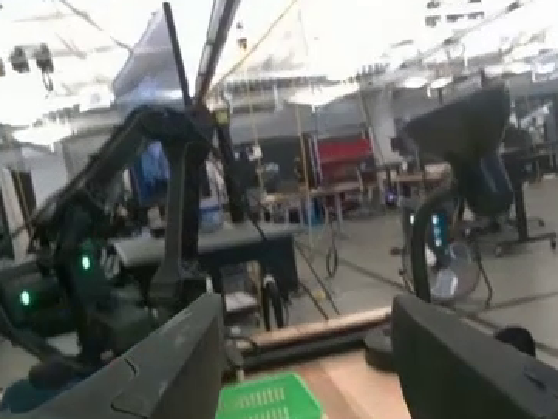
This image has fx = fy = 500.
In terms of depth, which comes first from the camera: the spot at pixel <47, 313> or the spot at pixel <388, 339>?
The spot at pixel <47, 313>.
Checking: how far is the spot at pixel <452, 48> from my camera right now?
515.8 cm.
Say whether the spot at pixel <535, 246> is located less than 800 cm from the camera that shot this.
Yes.
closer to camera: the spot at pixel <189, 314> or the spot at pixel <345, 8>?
The spot at pixel <189, 314>.
